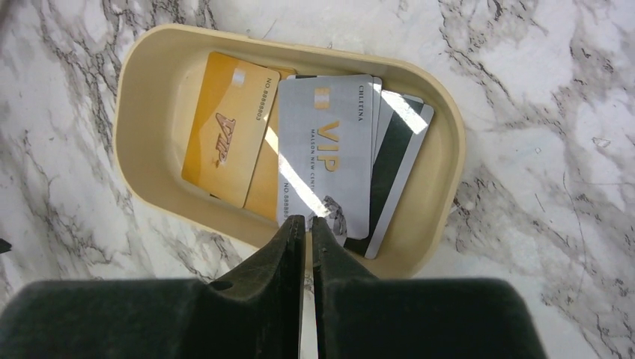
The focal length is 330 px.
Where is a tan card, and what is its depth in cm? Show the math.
Position in the image: (239, 86)
Edge pixels: (210, 192), (245, 62)
Size in pixels = sqrt((245 - 210)^2 + (192 - 62)^2) = 135 px
Real size: about 8.5 cm
Distance = focal length * real size / size in pixels = 330 * 8.5 / 135 = 20.8 cm
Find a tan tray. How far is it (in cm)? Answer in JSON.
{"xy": [164, 63], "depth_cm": 19.6}
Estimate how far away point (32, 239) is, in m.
0.308
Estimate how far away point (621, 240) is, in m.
0.145
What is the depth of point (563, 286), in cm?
15.5
